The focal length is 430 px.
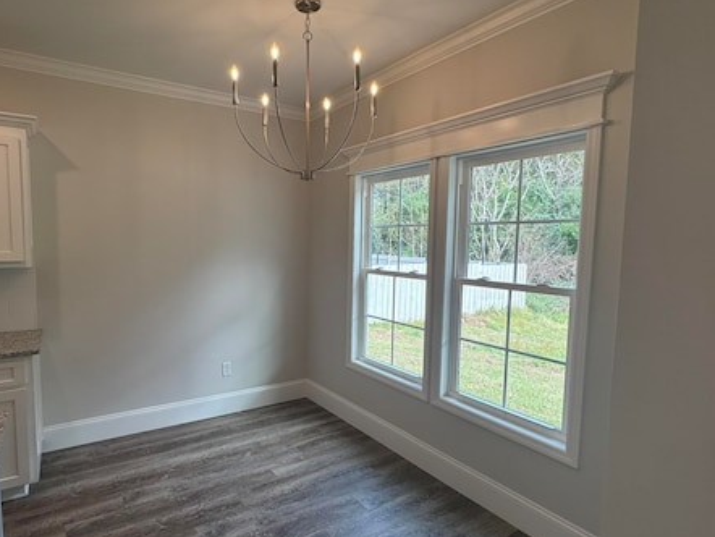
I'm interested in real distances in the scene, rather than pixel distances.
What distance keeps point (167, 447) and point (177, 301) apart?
1.12m

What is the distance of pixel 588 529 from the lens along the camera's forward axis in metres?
2.19

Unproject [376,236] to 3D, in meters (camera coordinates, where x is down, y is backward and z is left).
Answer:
(-0.25, -3.53, -0.12)

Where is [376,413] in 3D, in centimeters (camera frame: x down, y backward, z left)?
(114, -340, -12)

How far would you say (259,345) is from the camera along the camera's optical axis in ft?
12.7

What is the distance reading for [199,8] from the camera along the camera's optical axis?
224 centimetres

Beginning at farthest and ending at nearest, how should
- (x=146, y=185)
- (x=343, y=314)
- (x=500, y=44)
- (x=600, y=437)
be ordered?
1. (x=343, y=314)
2. (x=146, y=185)
3. (x=500, y=44)
4. (x=600, y=437)

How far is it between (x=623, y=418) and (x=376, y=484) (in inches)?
85.6

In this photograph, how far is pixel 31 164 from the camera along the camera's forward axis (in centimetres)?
267

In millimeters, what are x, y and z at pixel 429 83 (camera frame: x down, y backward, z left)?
(-1201, -2901, -442)

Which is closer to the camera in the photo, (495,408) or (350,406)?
(495,408)

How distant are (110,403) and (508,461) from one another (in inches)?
110

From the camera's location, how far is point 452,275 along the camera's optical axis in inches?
112

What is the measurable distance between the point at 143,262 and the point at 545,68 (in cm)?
292

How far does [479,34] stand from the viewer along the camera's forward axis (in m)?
2.57

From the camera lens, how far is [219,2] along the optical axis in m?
2.19

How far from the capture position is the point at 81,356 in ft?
9.63

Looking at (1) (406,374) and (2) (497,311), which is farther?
(1) (406,374)

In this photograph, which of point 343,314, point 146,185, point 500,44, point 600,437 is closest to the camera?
point 600,437

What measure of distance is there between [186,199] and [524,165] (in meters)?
2.45

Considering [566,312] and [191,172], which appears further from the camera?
[191,172]

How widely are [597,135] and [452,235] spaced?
954 millimetres

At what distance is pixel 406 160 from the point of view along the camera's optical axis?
3.02m
